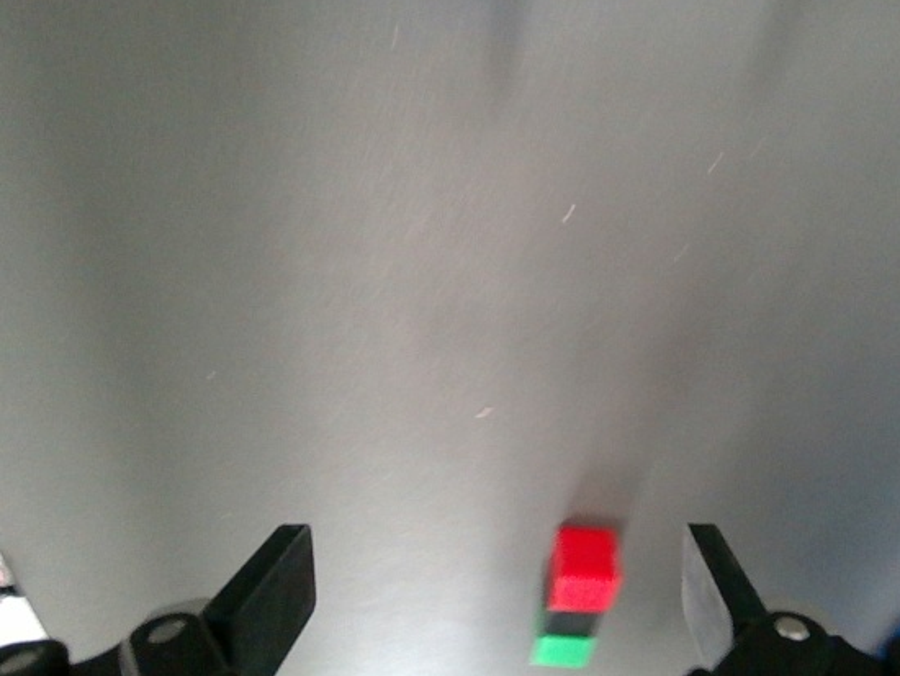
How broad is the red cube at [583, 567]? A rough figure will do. 42 millimeters
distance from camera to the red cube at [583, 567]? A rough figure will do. 373 millimeters
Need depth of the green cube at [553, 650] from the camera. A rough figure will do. 431 millimeters
